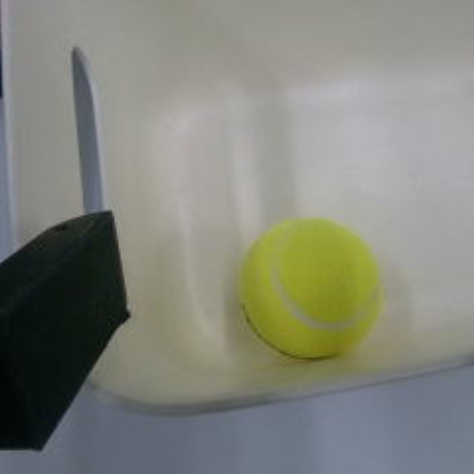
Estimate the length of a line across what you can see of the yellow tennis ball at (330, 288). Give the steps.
True size ≈ 6.9 cm
Endpoints: (239, 288), (380, 288)
Size in the image = 380 - 239 = 141 px
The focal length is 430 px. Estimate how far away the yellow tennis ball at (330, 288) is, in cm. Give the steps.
Distance from the camera = focal length · true size / size in the image = 430 · 6.9 / 141 = 21.0 cm
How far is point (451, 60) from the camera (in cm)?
27.5
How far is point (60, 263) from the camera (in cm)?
7.2
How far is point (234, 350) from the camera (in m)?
0.23
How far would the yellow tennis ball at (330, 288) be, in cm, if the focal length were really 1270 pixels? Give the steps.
Distance from the camera = focal length · true size / size in the image = 1270 · 6.9 / 141 = 62.1 cm
